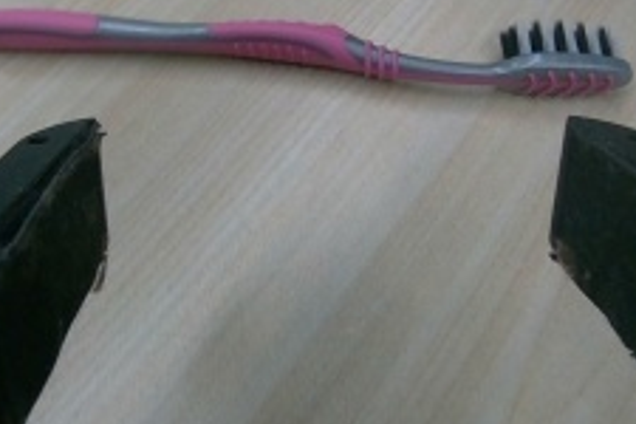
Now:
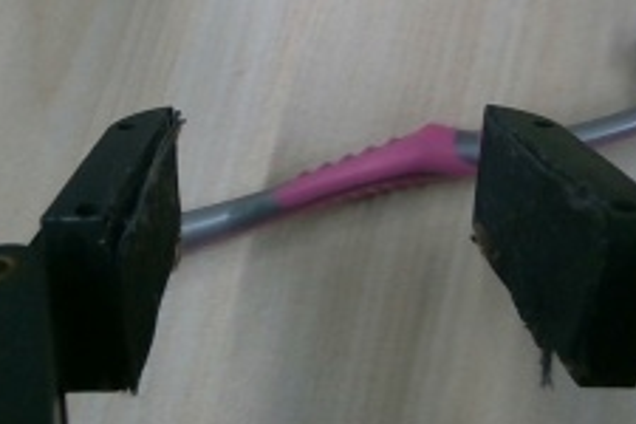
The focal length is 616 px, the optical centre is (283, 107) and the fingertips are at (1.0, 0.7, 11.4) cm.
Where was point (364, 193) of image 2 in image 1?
[268, 53]
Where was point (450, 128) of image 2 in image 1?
[346, 32]
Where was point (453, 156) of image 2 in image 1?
[341, 46]
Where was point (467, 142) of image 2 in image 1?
[354, 43]
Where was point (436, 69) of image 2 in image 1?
[361, 9]
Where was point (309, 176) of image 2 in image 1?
[235, 23]
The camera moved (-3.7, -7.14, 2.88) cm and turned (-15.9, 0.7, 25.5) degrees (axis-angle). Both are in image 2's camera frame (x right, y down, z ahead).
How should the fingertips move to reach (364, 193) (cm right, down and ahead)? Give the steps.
In image 1: (268, 53)
Lens distortion: small
With the camera's turn undone = (268, 53) rotated by (15.9, -0.7, -25.5) degrees = (197, -108)
Disparity in y = -108 - 193 = -301 px
Pixels from centre = -108 - 107 = -215 px
Depth = (focal length * move down - pixels from centre * move ahead) / disparity = (616 * (-7.14) - (-215) * 2.88) / (-301) = (-4398.24 - (-619.2)) / (-301) = -3779.04 / (-301) = 12.6 cm
Right of the camera = (x - centre x) * depth / focal length = (364 - 283) * 12.6 / 616 = 1.7 cm
Down from the camera = (y - centre y) * depth / focal length = (193 - 107) * 12.6 / 616 = 1.8 cm
Offset = (right, down, depth) - fingertips = (1.7, 1.8, 12.6) - (1.0, 0.7, 11.4) = (0.7, 1.1, 1.2) cm
If I closed now, would that point be between the fingertips? maybe
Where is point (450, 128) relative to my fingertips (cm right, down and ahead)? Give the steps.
In image 1: (346, 32)
Lens distortion: small
With the camera's turn undone = (346, 32) rotated by (15.9, -0.7, -25.5) degrees = (262, -167)
Disparity in y = -167 - 128 = -295 px
Pixels from centre = -167 - 107 = -274 px
Depth = (focal length * move down - pixels from centre * move ahead) / disparity = (616 * (-7.14) - (-274) * 2.88) / (-295) = (-4398.24 - (-789.12)) / (-295) = -3609.12 / (-295) = 12.2 cm
Right of the camera = (x - centre x) * depth / focal length = (450 - 283) * 12.2 / 616 = 3.3 cm
Down from the camera = (y - centre y) * depth / focal length = (128 - 107) * 12.2 / 616 = 0.4 cm
Offset = (right, down, depth) - fingertips = (3.3, 0.4, 12.2) - (1.0, 0.7, 11.4) = (2.3, -0.3, 0.8) cm
If I closed now, would that point be between the fingertips? maybe
